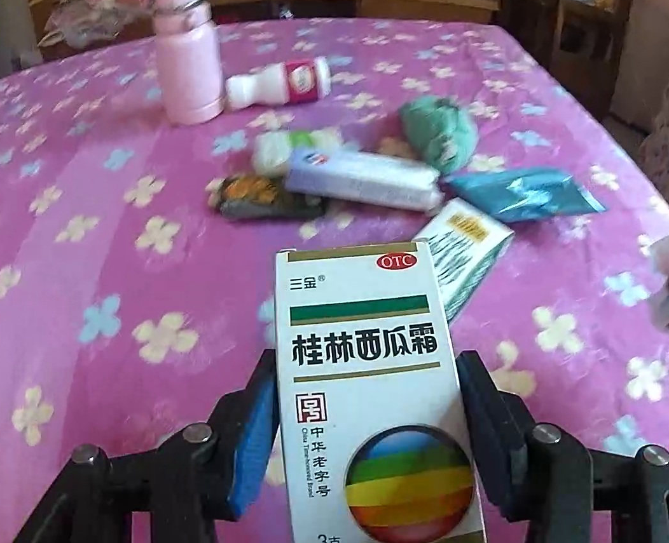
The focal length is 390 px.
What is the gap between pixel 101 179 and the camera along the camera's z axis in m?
0.34

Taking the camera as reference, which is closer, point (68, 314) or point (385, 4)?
point (68, 314)

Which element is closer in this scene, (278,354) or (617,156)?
(278,354)

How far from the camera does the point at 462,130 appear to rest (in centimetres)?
31.5

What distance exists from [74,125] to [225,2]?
3.469 feet

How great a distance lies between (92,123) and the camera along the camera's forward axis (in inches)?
16.47

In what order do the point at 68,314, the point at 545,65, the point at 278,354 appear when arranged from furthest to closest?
the point at 545,65
the point at 68,314
the point at 278,354

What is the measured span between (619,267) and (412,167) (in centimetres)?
19.8

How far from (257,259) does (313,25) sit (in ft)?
1.94

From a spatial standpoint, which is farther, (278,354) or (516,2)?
(516,2)

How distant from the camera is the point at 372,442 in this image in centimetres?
9.3

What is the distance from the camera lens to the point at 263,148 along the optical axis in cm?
32.4

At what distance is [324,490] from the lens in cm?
8.7

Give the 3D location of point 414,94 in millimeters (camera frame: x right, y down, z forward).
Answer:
(96, -217, 438)

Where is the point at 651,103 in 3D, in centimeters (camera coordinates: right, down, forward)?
(137.0, -73.6, 116.5)

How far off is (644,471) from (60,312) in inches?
12.89

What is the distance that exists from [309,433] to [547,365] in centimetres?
18.5

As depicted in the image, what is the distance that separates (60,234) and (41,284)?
5.7 cm

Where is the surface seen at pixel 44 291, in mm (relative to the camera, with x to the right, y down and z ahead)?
(-235, 18, 251)

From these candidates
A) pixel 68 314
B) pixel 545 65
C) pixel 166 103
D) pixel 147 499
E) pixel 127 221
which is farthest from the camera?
pixel 545 65

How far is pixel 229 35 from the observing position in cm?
61.3

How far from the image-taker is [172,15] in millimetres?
296

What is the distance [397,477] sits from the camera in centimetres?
8.8
